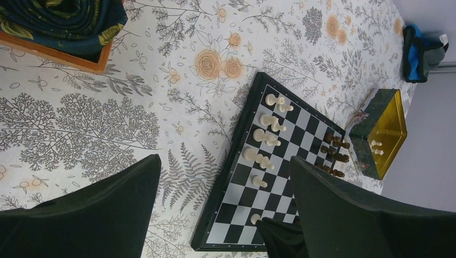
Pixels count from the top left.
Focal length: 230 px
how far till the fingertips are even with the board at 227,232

1.1 inches more.

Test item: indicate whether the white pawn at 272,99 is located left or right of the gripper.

Right for the white pawn at 272,99.

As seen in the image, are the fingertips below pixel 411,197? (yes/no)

No.

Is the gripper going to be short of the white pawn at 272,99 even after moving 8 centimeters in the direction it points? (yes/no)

Yes

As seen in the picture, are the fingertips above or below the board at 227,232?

The fingertips appear above the board at 227,232 in the picture.

